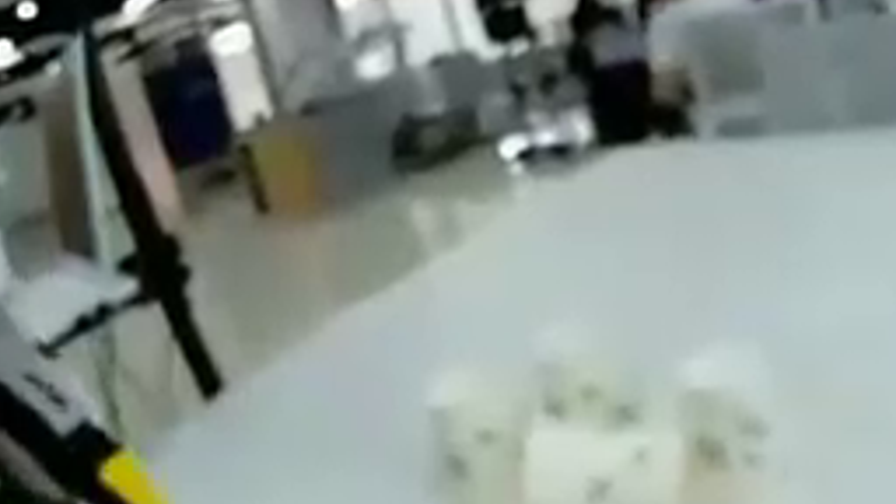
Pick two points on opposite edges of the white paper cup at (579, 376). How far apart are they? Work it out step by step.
True span ~ 6.0 cm
Edges: (533, 376), (631, 376)
Span in pixels = 631 - 533 = 98 px
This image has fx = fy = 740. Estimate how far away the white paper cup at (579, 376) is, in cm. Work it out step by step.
Distance = focal length * true span / span in pixels = 740 * 6.0 / 98 = 45.3 cm
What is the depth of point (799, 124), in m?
1.163
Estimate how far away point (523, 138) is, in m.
5.590
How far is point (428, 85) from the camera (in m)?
5.669
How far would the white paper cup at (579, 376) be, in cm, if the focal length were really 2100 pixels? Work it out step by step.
Distance = focal length * true span / span in pixels = 2100 * 6.0 / 98 = 128.6 cm
